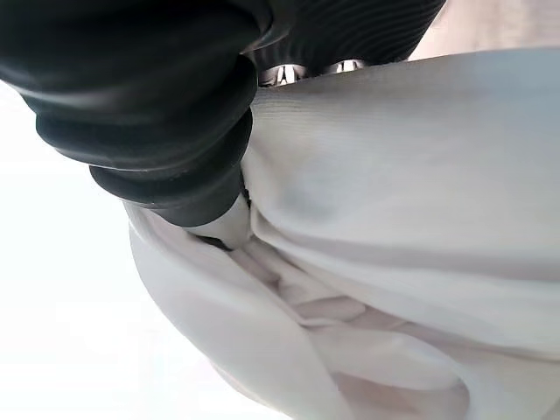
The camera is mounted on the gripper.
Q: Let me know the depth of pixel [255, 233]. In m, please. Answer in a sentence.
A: The estimated depth of pixel [255, 233] from the camera is 0.10 metres.
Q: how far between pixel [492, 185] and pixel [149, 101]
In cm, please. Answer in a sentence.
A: Pixel [492, 185] and pixel [149, 101] sit about 9 centimetres from each other.
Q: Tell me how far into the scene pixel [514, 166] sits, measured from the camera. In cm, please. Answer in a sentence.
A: The distance from the camera to pixel [514, 166] is 8 centimetres.
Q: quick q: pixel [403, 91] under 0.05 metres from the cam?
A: nope
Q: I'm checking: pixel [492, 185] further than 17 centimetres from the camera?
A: nope
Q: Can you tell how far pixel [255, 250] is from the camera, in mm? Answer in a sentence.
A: Relative to the camera, pixel [255, 250] sits at a depth of 101 millimetres.
